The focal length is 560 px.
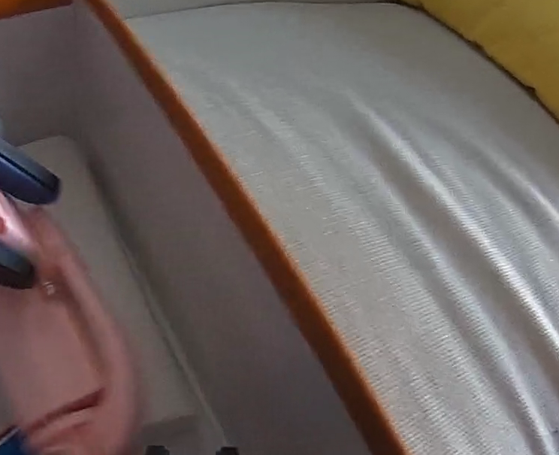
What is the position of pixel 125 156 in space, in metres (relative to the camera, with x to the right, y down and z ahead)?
(-0.067, -0.033, 0.243)

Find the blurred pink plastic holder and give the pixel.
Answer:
(61,347)

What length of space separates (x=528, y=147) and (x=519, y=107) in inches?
2.95

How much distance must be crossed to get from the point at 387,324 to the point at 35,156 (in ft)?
0.702

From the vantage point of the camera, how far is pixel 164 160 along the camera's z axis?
210mm

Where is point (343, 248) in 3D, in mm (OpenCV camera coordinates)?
(39, 12, 339)

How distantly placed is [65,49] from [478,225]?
0.297m

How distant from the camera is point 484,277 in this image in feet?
1.179

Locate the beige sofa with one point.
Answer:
(466, 271)

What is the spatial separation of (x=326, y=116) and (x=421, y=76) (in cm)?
15.5

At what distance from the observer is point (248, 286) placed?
18.0cm

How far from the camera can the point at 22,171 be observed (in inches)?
6.78

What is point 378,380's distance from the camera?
28.6 centimetres

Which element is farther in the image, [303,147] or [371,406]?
[303,147]

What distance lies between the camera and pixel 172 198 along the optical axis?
213 mm

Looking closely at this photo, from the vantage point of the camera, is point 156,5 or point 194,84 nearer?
point 194,84

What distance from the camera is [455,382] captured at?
300 mm

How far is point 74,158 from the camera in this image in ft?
0.926

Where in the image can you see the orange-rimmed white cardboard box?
(241, 196)
